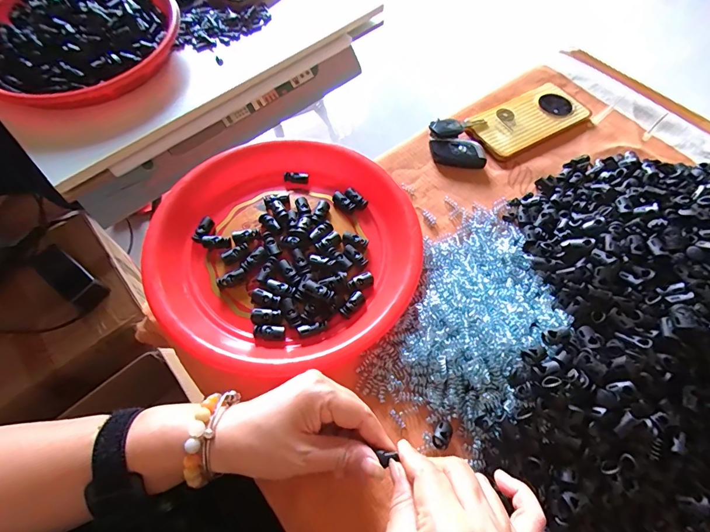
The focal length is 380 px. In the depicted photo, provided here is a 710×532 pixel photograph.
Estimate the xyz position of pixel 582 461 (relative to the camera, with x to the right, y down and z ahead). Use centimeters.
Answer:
(16.3, 14.1, 27.3)

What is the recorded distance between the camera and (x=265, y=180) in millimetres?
423

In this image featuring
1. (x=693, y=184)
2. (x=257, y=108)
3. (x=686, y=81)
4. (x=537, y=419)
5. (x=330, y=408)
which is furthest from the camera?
(x=686, y=81)

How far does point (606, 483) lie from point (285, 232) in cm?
33.3

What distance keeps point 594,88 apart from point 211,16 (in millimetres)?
557

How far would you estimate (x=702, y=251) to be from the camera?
32.5 cm

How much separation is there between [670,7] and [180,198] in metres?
2.297

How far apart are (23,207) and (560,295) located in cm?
95.2

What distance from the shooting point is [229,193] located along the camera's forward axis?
417 millimetres

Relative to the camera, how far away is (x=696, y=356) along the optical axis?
0.306 m

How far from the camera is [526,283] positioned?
14.07 inches

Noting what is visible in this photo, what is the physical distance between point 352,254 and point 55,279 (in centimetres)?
58.2

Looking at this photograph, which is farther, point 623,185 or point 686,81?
point 686,81

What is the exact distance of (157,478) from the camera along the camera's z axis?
258 mm

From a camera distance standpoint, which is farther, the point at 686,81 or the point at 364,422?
the point at 686,81

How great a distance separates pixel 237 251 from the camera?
0.372 metres

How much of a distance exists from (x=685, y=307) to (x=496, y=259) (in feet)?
0.488

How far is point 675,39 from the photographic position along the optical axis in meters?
1.570

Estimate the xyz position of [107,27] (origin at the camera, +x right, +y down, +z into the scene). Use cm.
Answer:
(-30.1, -29.2, 46.3)

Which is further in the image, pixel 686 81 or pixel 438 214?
pixel 686 81

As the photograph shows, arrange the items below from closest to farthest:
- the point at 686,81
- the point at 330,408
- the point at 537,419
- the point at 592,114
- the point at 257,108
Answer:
1. the point at 330,408
2. the point at 537,419
3. the point at 592,114
4. the point at 257,108
5. the point at 686,81

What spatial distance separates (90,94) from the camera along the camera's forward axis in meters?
0.430

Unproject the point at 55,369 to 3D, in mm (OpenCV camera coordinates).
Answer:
(-516, 179, 655)
